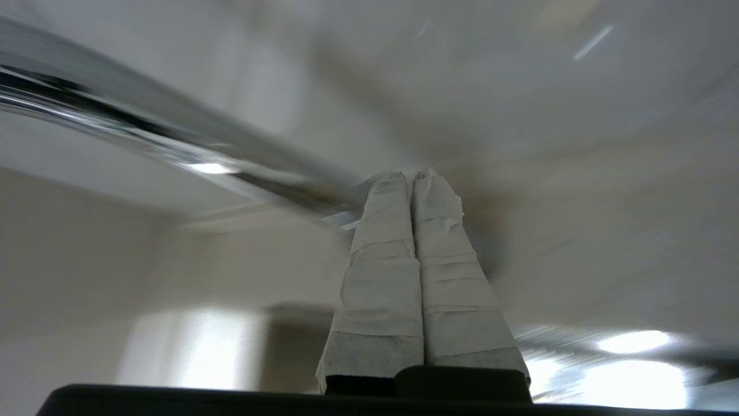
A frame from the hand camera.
Depth to the spot at pixel (46, 309), please. Answer in millimetres.
419mm

How far is the spot at pixel (70, 270) from where the picture was taken in millimetres?
434mm

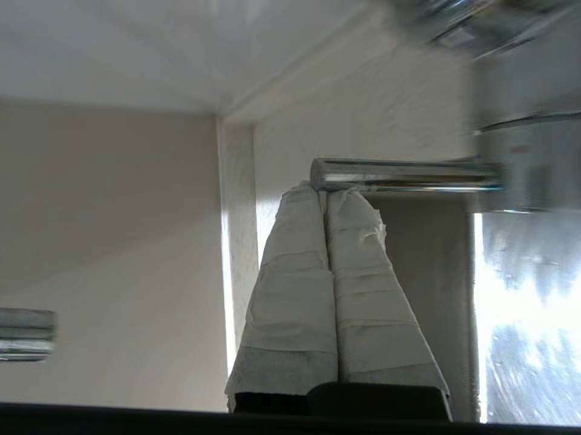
Depth to the spot at pixel (72, 249), please. Answer in millimetres.
442mm

How far is the spot at pixel (14, 182) from where the picture was taken in millimetres?
415mm

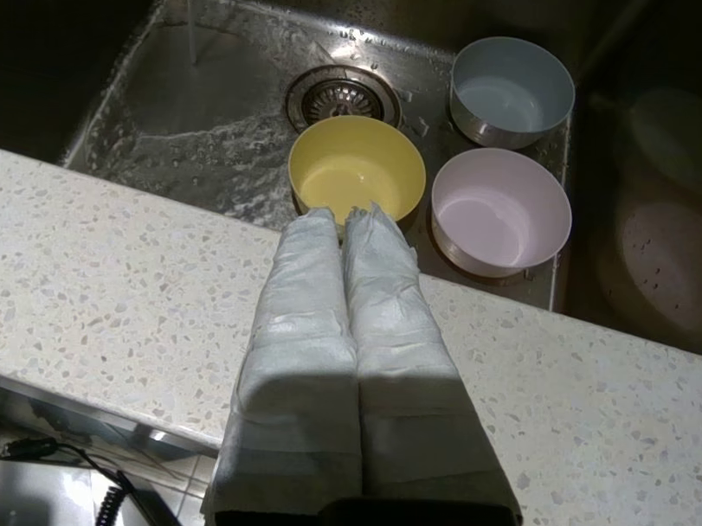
Depth to the spot at pixel (624, 435), please. Answer in millimetres.
233mm

How far is the spot at pixel (602, 148) from where the picture was taken in millimetres?
517mm

